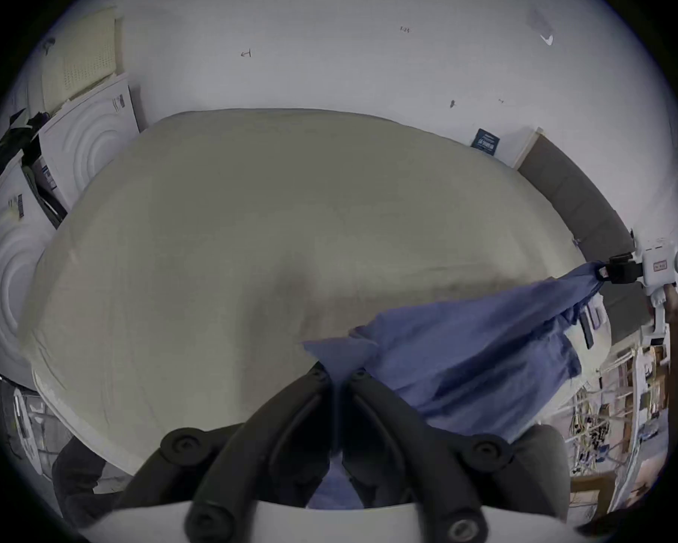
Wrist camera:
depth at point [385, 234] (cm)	36
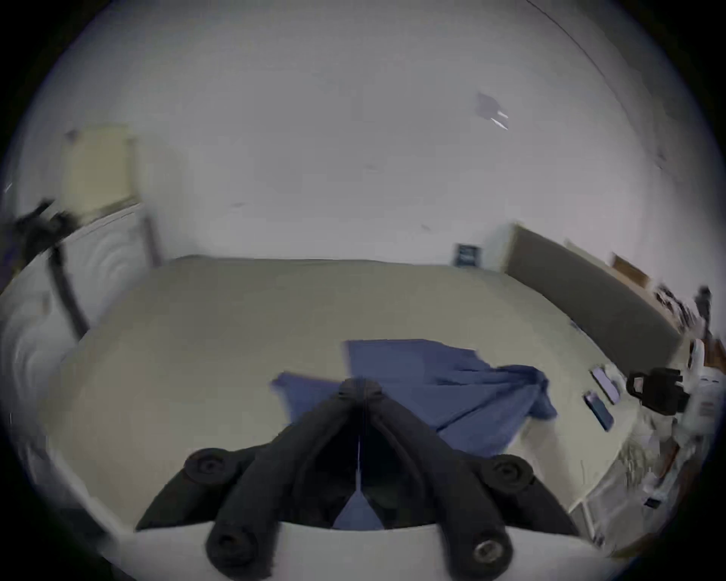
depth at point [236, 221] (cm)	93
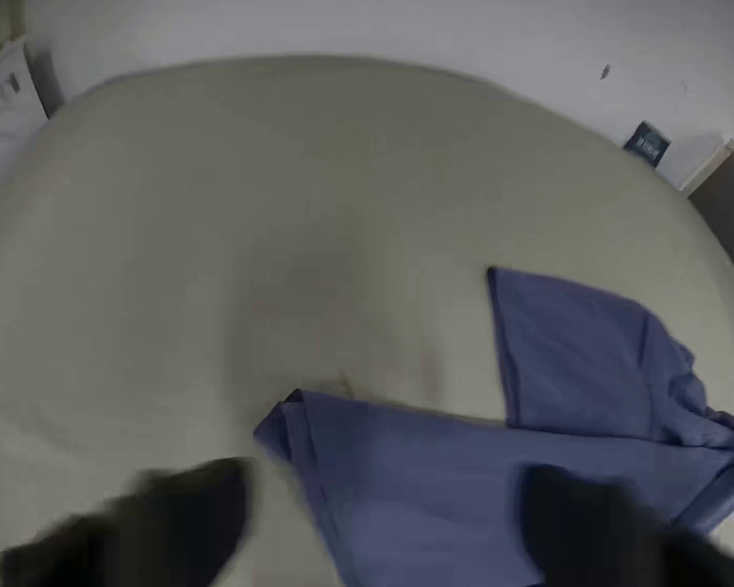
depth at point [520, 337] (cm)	21
